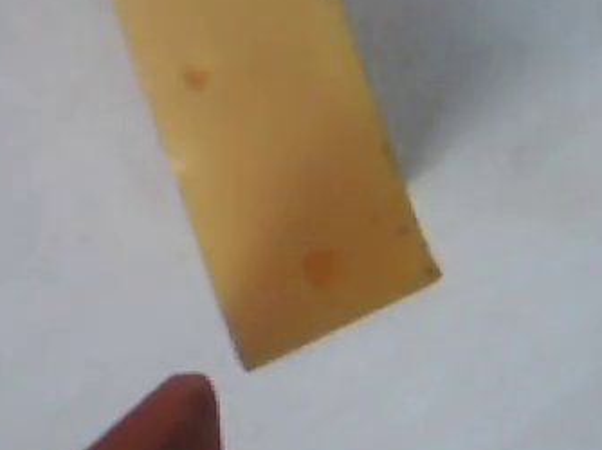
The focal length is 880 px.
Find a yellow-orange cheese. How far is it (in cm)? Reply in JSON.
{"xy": [256, 101], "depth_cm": 12.5}
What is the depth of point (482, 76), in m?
0.167
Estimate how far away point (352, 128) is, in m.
0.125
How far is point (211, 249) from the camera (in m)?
0.124
